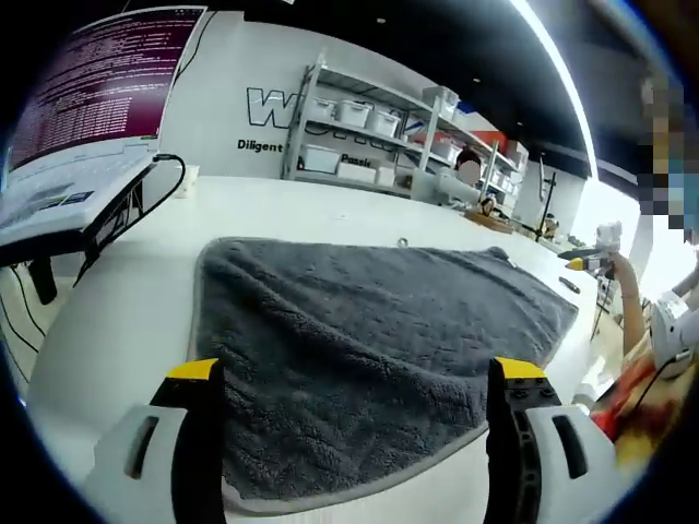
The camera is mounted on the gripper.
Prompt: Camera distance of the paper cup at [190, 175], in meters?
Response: 0.459

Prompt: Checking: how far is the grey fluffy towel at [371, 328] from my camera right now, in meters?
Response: 0.206

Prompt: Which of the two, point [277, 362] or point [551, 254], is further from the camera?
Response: point [551, 254]

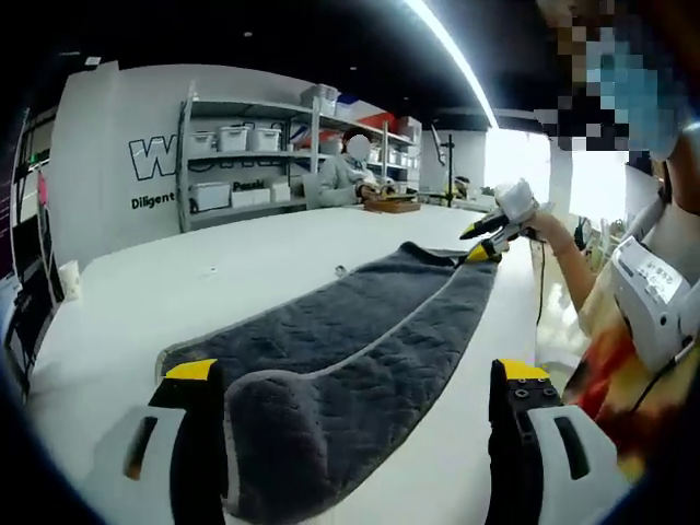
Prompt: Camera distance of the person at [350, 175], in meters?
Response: 1.569

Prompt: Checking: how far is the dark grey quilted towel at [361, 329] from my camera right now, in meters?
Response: 0.289

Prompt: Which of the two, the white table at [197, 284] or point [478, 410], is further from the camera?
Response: white table at [197, 284]

